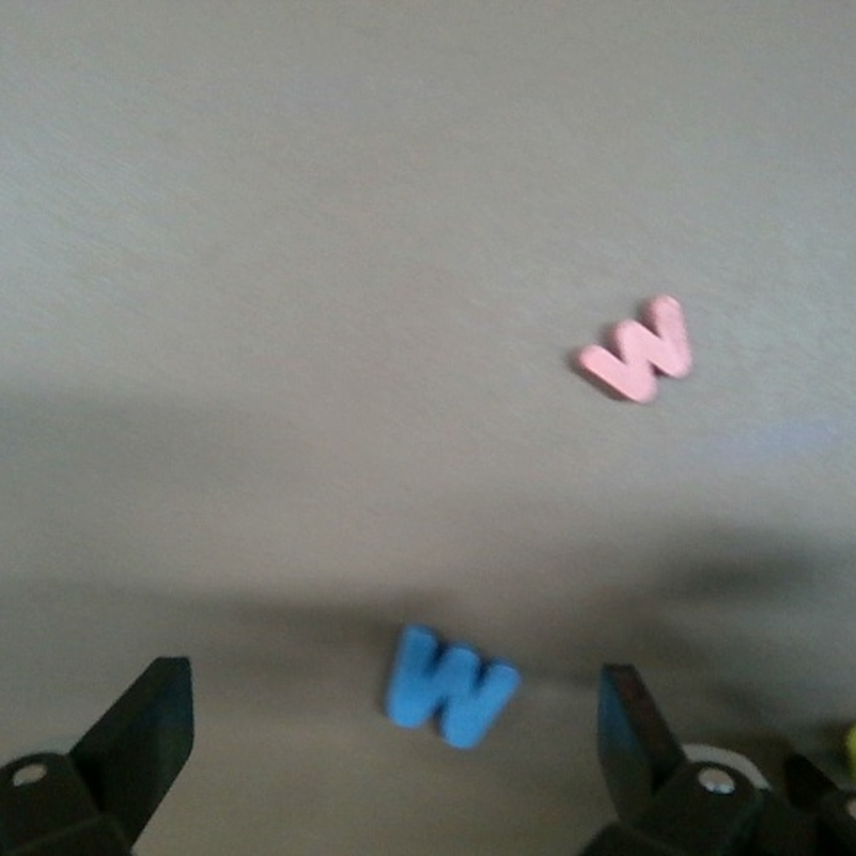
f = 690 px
Q1. Is the blue letter at (x=448, y=683) over 8.6 cm across?
[A] Yes [B] No
A1. B

Q2. The red-pink letter at (x=637, y=352) is the destination. Which way should the blue letter at (x=448, y=683) be pushed: left or right?
[A] right [B] left
A2. A

Q3. With the red-pink letter at (x=637, y=352) as the fixed target, is the blue letter at (x=448, y=683) moved down or up in the image?
[A] up [B] down
A3. A

